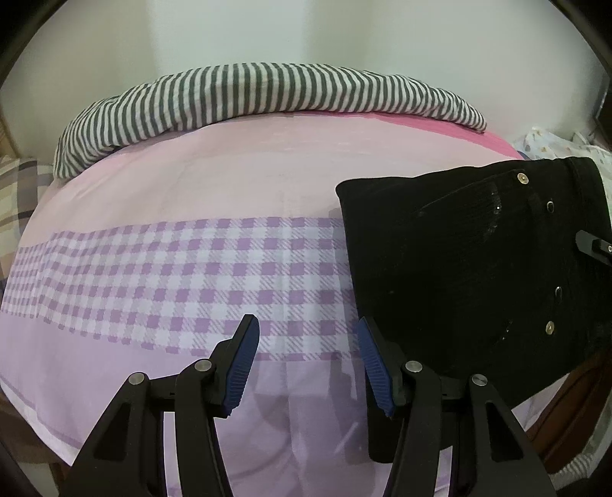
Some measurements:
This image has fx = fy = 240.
What is the distance between the camera and the black pants @ <467, 275>? A rough figure will do.

5 inches.

Nearer to camera: the point at <246, 362>, or the point at <283, 458>?

The point at <246, 362>.

Between the point at <308, 110> and the point at <207, 105>, which is at greater depth?

The point at <308, 110>.

what depth is the point at <424, 141> at
A rough figure will do.

14 inches.

Please estimate how far the point at <279, 85> lies from the black pants @ <467, 275>. A rough figure will do.

14 inches.

